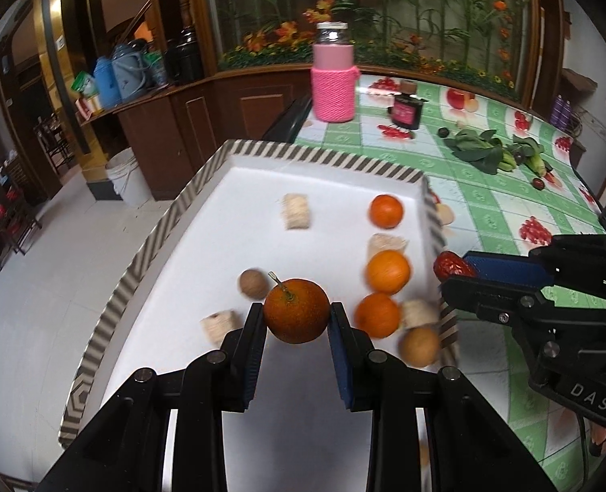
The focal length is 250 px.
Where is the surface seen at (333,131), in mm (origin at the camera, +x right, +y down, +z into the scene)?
(51, -190, 379)

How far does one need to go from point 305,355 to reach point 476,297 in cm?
10.8

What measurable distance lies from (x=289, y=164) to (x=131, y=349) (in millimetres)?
234

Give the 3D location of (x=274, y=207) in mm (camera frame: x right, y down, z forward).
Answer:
(-27, -37, 236)

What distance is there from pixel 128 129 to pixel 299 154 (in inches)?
56.53

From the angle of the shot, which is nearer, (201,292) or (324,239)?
(201,292)

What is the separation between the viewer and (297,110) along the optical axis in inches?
17.32

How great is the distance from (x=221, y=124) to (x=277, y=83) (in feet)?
1.36

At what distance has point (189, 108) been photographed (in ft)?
3.50

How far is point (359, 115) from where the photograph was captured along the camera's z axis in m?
0.43

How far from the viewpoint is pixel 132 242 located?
1.25 metres

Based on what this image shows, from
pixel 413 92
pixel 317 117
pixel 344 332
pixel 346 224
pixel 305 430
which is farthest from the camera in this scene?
pixel 317 117

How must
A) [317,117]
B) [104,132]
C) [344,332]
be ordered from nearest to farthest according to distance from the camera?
1. [344,332]
2. [317,117]
3. [104,132]

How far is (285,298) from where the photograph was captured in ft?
0.34

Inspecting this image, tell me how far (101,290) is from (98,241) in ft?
1.54

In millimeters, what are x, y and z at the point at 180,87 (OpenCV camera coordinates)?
(-614, -802, 956)

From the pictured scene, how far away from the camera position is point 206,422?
0.05 m

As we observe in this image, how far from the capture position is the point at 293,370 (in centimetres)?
14.4

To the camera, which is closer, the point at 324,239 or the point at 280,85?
the point at 324,239

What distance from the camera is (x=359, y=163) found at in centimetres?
24.3

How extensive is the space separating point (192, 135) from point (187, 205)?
1.24m

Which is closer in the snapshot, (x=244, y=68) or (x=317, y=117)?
(x=317, y=117)

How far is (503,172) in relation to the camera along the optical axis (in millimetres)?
308
